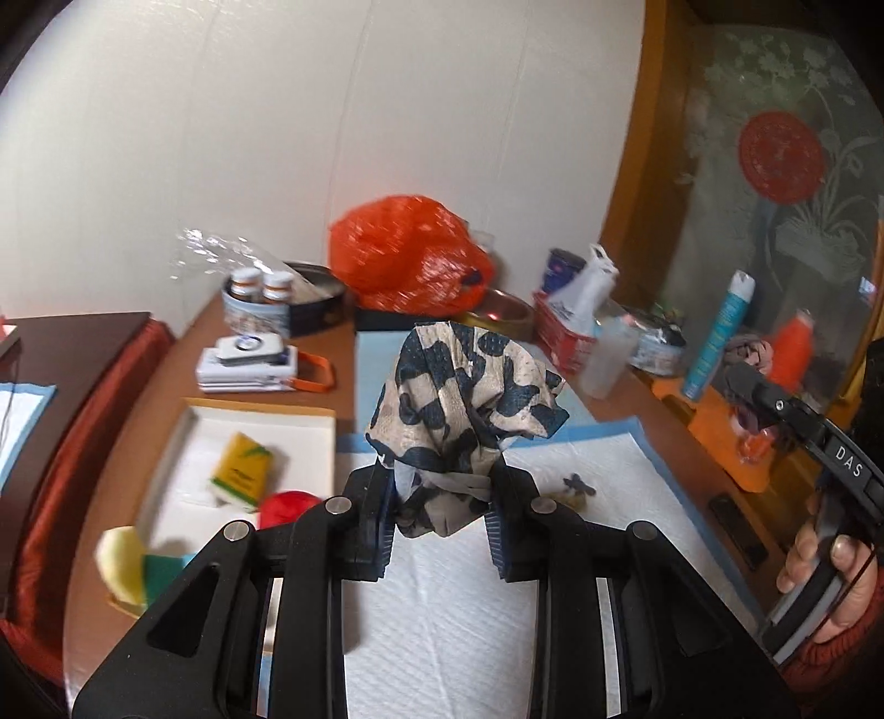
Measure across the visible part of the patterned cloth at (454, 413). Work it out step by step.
Actual size: about 5.2 cm
Opposite edges: (396, 481), (516, 343)
Size in pixels = sqrt((516 - 396)^2 + (481 - 343)^2) = 183 px
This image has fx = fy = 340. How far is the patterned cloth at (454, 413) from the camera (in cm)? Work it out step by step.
Depth = focal length * actual size / size in pixels = 340 * 5.2 / 183 = 9.7 cm
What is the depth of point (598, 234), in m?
0.92
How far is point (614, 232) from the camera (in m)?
0.86
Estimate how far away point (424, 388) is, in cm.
8.7
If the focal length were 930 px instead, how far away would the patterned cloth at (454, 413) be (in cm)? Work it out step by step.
Depth = focal length * actual size / size in pixels = 930 * 5.2 / 183 = 26.4 cm
